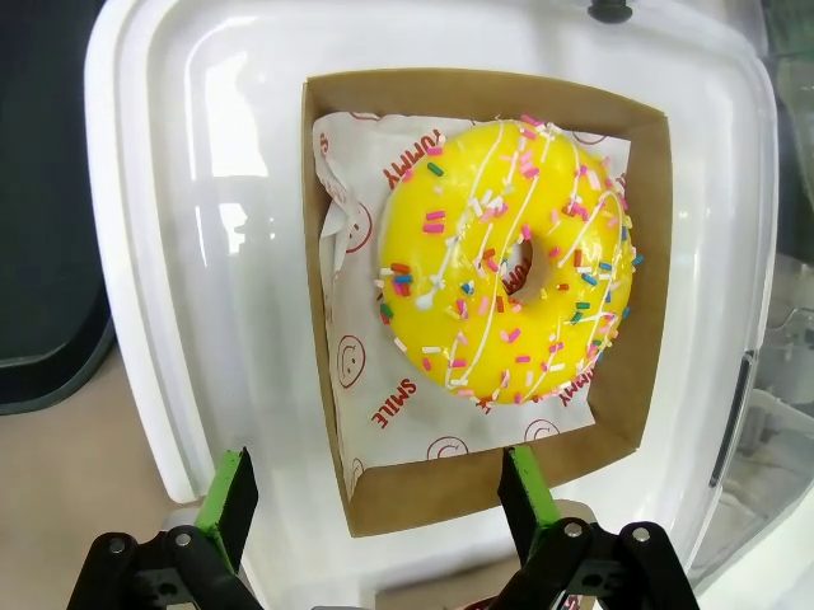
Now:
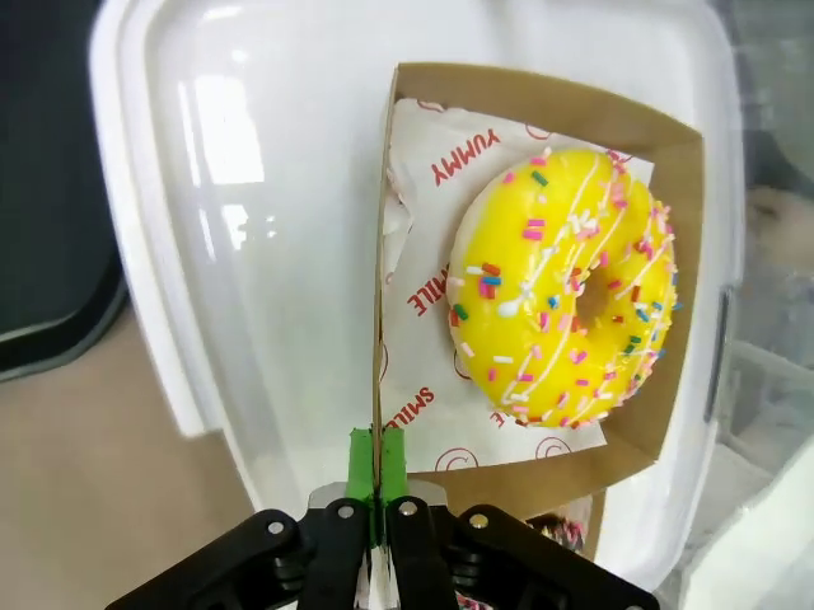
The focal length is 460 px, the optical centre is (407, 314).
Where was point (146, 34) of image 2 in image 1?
[150, 39]
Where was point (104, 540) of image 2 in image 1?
hidden
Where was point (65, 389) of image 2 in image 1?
[44, 419]
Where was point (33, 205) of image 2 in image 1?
[17, 219]
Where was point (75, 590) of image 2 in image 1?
out of view
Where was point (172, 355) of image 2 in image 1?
[159, 406]
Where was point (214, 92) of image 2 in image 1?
[223, 111]
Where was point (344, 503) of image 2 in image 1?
on the gripper
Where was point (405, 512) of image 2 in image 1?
on the gripper
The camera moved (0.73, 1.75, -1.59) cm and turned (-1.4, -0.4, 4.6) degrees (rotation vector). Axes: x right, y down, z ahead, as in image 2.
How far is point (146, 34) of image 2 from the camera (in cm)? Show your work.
Same point in image 1: (150, 39)
Lens distortion: too large to triangulate
Estimated depth ≈ 11.4 cm
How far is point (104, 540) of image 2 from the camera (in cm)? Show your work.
Same point in image 1: hidden, so can't triangulate
Estimated depth ≈ 17.9 cm
